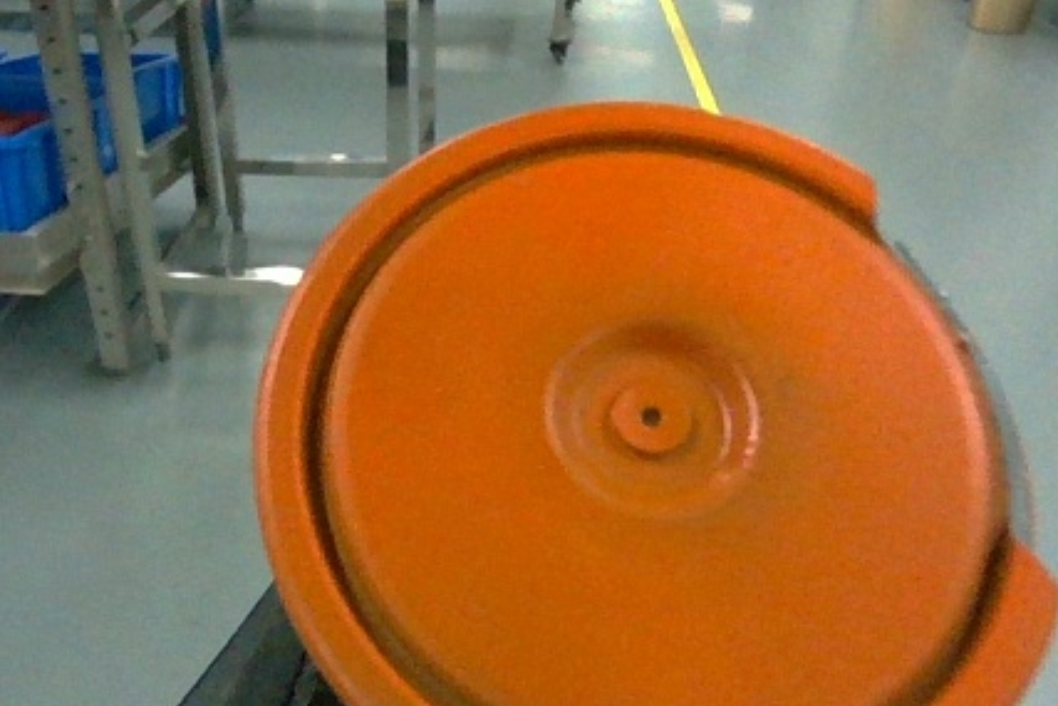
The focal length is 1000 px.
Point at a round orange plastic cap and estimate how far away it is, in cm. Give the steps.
Pixel: (638, 481)
Edge pixels: (294, 613), (977, 376)
Apparent size = sqrt((977 - 294)^2 + (613 - 376)^2) = 723 px
Real size: about 4.8 cm
Distance = focal length * real size / apparent size = 1000 * 4.8 / 723 = 6.6 cm
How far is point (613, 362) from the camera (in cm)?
6.7
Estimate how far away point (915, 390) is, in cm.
6.6
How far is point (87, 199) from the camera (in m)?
1.681
